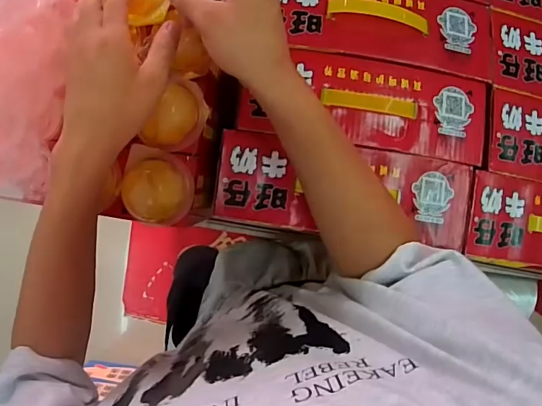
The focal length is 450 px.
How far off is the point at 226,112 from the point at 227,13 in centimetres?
16.5

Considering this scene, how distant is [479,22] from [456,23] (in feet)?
0.10

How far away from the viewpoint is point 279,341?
0.34 meters

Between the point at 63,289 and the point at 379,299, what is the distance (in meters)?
0.26

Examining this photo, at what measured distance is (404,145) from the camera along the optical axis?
44.8 cm

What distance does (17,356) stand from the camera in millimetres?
317

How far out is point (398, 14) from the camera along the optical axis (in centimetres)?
43.8

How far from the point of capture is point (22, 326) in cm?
33.8

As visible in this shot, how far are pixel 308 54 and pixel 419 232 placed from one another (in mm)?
216

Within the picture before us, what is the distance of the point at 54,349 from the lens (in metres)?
0.34

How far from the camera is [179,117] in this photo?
1.224ft

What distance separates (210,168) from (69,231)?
0.18m

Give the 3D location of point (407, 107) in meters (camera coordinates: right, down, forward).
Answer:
(0.145, -0.098, 0.444)

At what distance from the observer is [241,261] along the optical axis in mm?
618

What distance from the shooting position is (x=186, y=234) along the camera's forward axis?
1.56 meters

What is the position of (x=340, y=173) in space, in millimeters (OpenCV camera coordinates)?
(57, -24, 354)

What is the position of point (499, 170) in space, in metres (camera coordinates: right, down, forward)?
(0.254, -0.034, 0.441)
